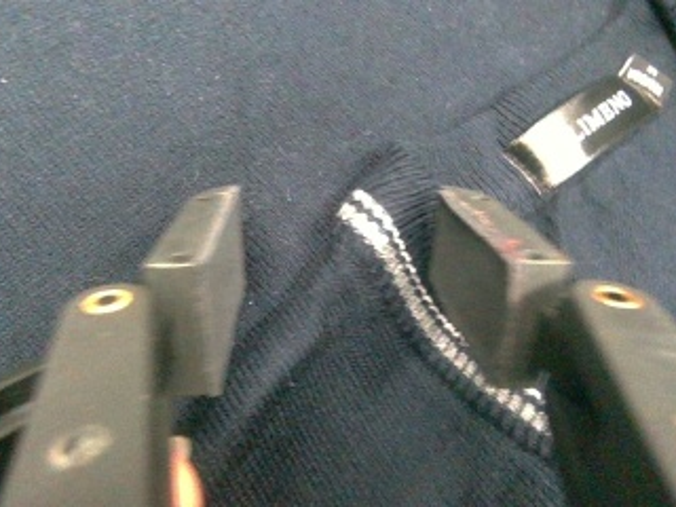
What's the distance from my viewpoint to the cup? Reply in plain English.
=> I'd need a view that shows the cup, and this one doesn't.
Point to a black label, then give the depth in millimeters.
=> x=596, y=121, 130 millimeters
